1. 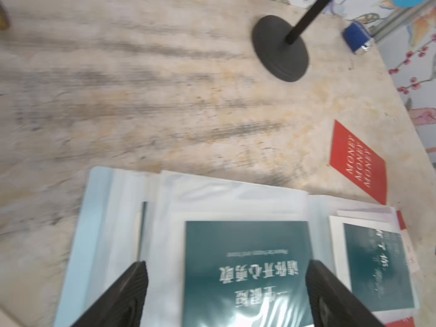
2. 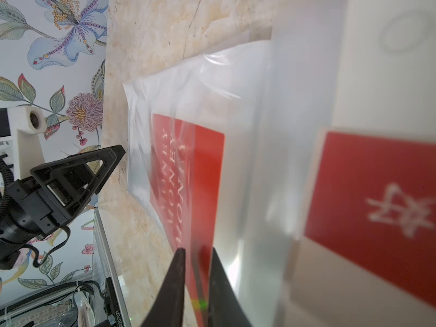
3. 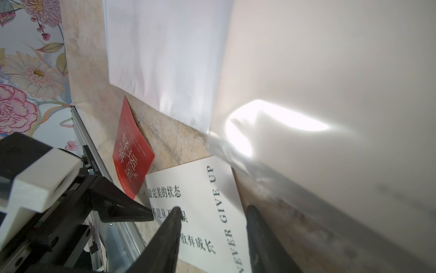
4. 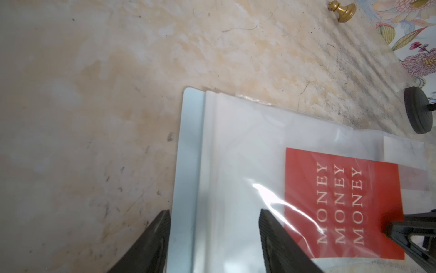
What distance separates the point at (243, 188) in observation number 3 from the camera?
Looks like 9.8cm.
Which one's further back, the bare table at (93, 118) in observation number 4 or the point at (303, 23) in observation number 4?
Looks like the point at (303, 23) in observation number 4.
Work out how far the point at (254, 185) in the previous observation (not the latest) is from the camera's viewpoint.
About 9.2cm.
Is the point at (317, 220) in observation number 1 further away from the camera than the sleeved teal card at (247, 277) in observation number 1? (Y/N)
Y
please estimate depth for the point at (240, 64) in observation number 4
Its depth is about 15.2cm.
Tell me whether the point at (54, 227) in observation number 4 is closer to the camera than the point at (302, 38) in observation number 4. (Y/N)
Y
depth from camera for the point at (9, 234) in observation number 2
It's 17.2cm away.
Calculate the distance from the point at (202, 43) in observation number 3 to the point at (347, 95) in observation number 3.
Straight line: 7.4cm.
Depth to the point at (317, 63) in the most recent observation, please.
I'd say 21.5cm.
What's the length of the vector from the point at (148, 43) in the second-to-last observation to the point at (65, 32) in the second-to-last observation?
roughly 47.7cm
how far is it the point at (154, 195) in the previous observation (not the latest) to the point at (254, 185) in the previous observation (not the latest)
The distance is about 14.3cm.
